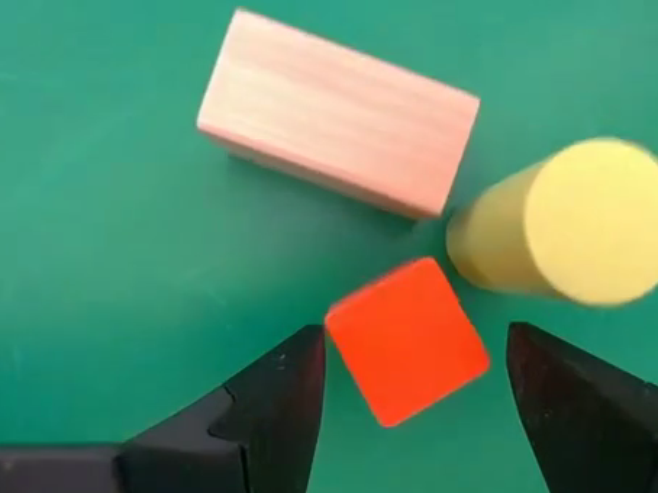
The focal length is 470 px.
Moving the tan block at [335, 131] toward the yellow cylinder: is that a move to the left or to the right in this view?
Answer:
right
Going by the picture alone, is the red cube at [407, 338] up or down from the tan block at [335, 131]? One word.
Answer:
down
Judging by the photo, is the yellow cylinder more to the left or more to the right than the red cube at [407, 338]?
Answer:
right
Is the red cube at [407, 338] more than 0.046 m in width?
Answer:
No.
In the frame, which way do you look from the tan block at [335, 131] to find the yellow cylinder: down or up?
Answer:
down
